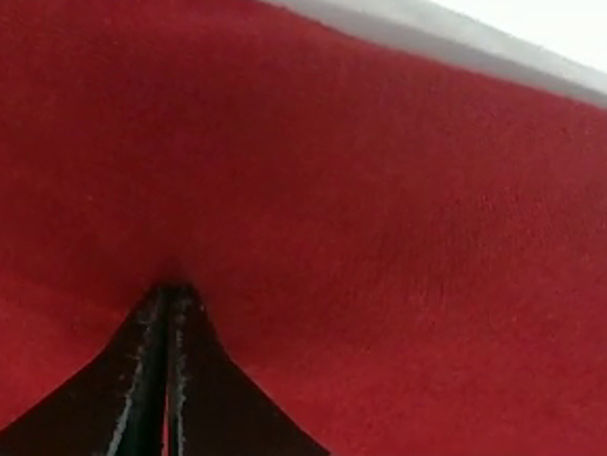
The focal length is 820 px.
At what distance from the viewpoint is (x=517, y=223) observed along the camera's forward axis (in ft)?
0.44

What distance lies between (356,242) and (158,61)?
1.68 inches

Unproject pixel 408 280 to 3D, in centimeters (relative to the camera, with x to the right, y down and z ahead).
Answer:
(1.7, 0.8, 13.7)

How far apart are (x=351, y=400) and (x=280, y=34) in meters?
0.07

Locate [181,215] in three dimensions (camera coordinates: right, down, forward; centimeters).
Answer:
(-1.9, -0.2, 12.5)

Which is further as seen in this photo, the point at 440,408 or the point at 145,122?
the point at 440,408

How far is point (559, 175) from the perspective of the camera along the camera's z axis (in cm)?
12.8

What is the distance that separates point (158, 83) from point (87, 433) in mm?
51

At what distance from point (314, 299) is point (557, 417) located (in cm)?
5.8

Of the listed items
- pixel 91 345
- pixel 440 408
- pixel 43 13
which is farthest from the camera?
pixel 440 408

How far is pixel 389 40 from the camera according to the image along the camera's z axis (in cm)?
11.4

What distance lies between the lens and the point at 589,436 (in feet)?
0.55

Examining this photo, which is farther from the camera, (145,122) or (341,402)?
(341,402)

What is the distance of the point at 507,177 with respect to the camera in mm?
128

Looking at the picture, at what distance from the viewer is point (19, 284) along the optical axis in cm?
12.7

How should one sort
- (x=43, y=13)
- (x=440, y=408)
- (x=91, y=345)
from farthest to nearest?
1. (x=440, y=408)
2. (x=91, y=345)
3. (x=43, y=13)

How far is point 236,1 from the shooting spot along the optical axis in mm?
108

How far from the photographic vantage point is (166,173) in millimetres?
121

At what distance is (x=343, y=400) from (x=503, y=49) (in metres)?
0.07

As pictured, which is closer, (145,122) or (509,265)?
(145,122)

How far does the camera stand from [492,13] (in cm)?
11.3

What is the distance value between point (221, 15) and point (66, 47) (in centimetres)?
2.2

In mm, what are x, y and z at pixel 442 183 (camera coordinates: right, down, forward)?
(21, -7, 127)
